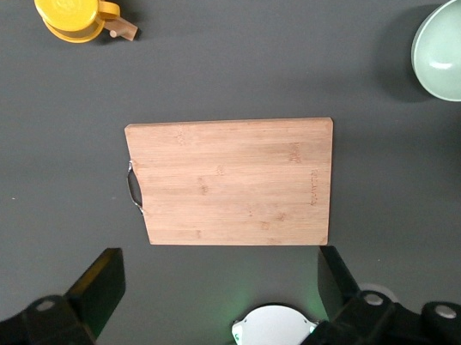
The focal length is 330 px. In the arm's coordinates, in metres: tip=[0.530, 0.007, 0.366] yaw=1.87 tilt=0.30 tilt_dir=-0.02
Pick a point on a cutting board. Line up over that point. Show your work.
Cutting board: pixel (226, 182)
Spot straight below the gripper: (258, 93)
Gap right in the picture ≈ -0.055 m
Gap up in the picture ≈ -0.150 m
Picture right, in the arm's axes = (cos(yaw), sin(yaw)) = (cos(1.87), sin(1.87)) = (-0.295, 0.956)
Picture up, in the arm's axes = (-sin(yaw), cos(yaw)) = (-0.956, -0.295)
Move = gap right * picture right + gap up * picture up = -0.055 * (-0.295, 0.956) + (-0.150) * (-0.956, -0.295) = (0.160, -0.008) m
New position = tip + move = (0.530, 0.007) + (0.160, -0.008) = (0.690, -0.001) m
Distance to move = sqrt(0.160^2 + (-0.008)^2) = 0.160 m
Already lined up (within 0.02 m)? 0.160 >= 0.02, so no
